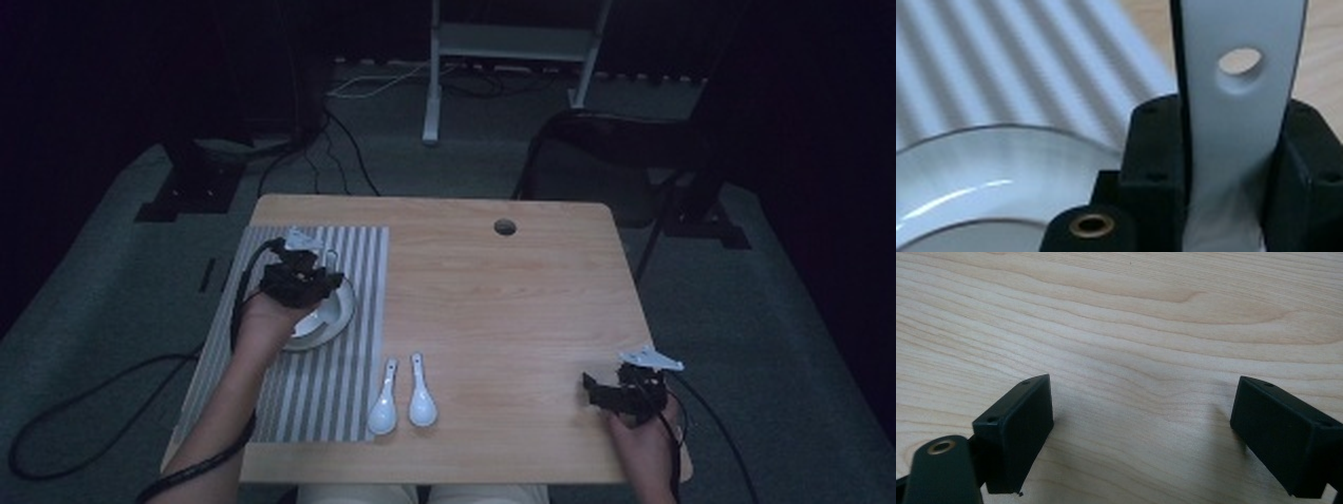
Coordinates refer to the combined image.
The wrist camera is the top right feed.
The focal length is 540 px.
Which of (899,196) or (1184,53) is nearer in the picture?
(1184,53)

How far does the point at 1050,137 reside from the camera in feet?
0.791

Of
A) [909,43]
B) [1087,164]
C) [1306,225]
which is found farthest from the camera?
[909,43]

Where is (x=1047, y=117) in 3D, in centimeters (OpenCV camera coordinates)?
(-3.7, -0.5, 28.6)

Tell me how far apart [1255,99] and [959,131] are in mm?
188

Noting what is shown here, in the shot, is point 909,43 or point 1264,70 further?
point 909,43

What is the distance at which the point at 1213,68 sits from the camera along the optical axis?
0.083m

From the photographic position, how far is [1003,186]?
25.2 cm

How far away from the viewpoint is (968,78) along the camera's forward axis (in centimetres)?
30.1

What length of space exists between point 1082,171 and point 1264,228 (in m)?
0.151

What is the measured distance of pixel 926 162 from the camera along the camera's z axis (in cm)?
24.8

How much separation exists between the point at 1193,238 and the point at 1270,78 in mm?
34

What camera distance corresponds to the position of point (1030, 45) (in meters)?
0.309

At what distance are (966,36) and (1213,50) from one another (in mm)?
258

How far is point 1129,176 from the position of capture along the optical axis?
0.079 metres

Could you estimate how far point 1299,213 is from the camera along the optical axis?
7.9 centimetres

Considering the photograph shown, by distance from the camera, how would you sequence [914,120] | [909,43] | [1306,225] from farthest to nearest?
[909,43]
[914,120]
[1306,225]

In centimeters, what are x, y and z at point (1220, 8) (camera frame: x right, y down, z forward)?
(1.5, -1.7, 7.8)

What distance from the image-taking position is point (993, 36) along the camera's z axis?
1.030 ft

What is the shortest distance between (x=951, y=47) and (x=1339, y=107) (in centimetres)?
21.7

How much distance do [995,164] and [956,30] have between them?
0.343 ft

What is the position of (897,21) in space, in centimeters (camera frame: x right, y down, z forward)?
(-12.8, -6.1, 32.4)
